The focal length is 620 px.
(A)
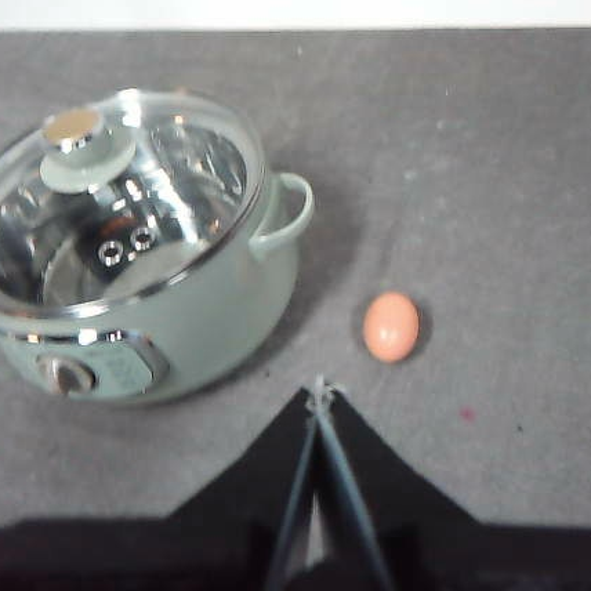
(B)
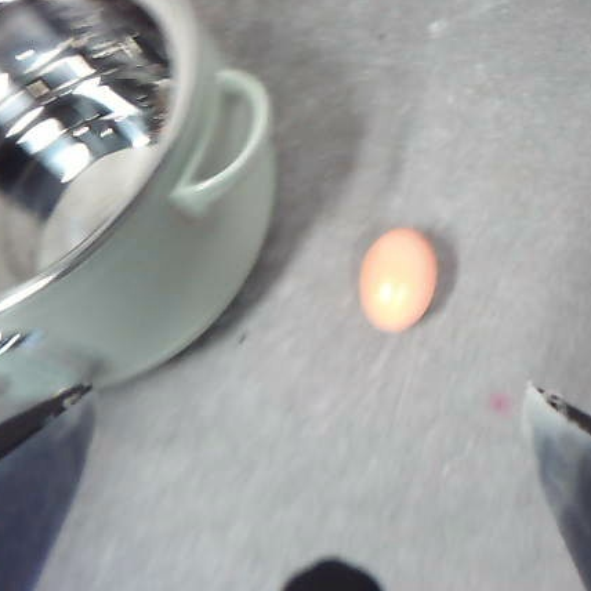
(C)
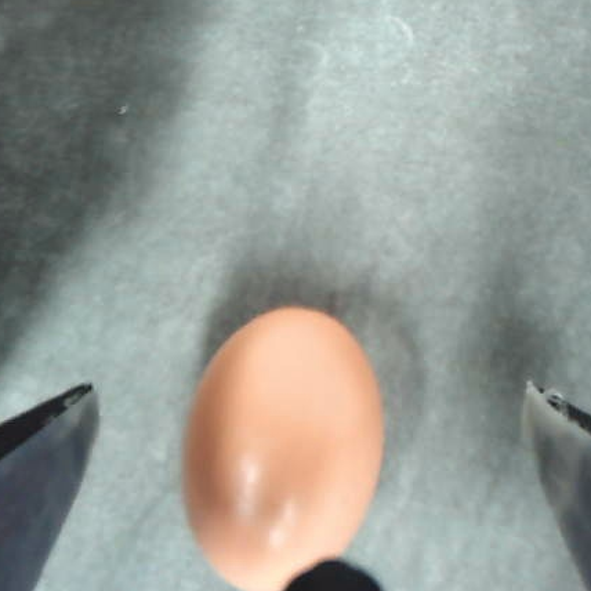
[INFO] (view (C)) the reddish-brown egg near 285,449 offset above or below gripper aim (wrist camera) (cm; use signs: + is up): -0.3
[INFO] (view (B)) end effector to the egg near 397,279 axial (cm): 20.0
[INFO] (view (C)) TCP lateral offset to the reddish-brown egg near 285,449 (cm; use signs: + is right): -0.8
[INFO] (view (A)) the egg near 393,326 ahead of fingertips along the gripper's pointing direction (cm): 30.7
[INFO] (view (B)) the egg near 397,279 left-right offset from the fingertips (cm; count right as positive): 4.0
